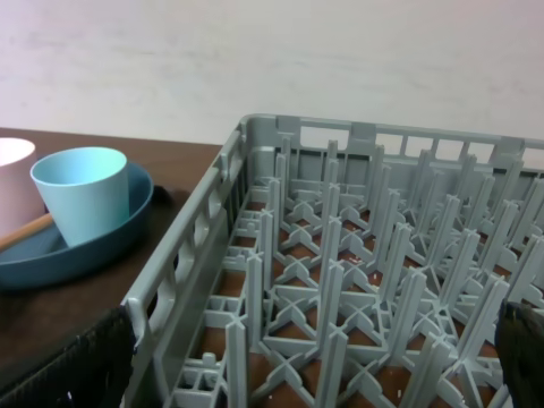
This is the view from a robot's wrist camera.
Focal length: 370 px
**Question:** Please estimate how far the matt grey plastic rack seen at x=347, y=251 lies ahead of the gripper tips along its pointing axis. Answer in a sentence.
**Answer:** The approach-axis offset between the TCP and the matt grey plastic rack is 25.4cm.

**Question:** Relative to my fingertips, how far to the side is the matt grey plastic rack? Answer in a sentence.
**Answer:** The left-right offset of the matt grey plastic rack with respect to the end effector is 4.0cm right.

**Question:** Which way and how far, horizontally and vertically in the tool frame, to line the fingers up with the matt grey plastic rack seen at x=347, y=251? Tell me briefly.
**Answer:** It's 4.0cm right and 13.2cm down.

